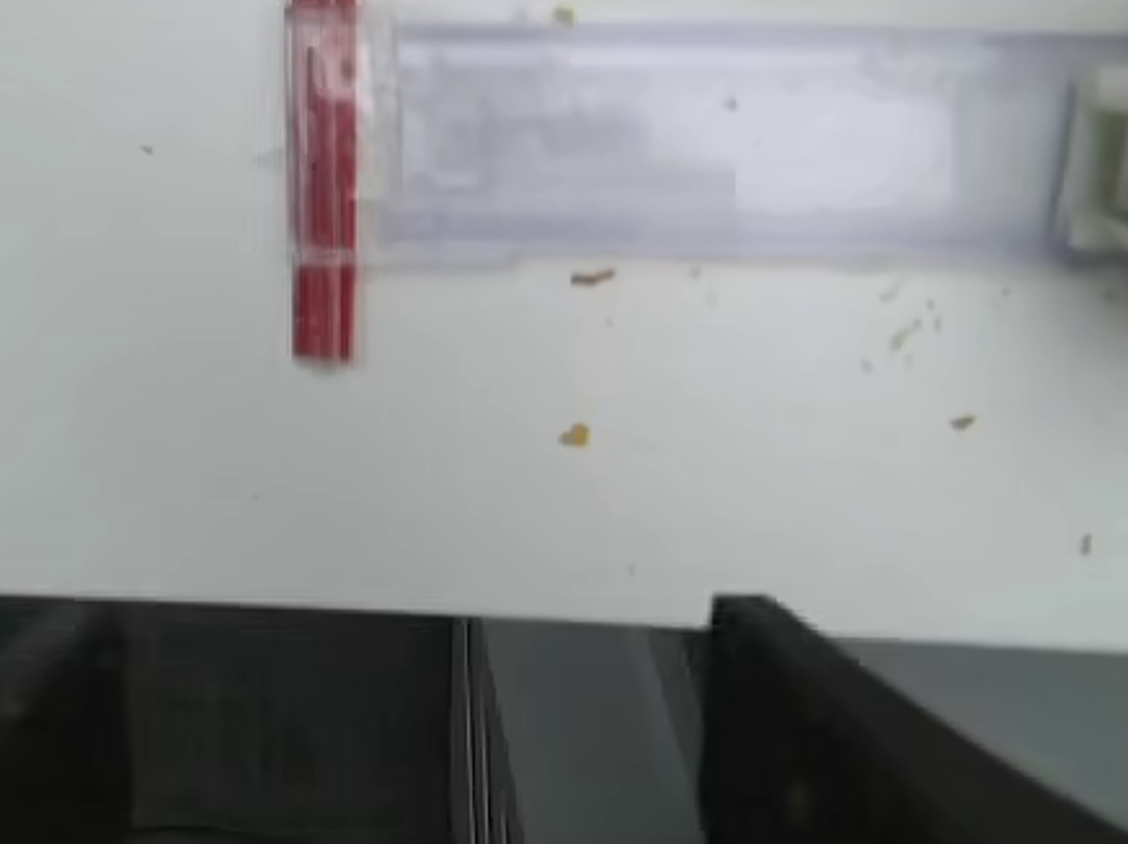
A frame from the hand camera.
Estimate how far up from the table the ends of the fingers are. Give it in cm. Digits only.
10.2
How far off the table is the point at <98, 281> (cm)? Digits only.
0.0
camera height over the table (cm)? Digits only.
20.7
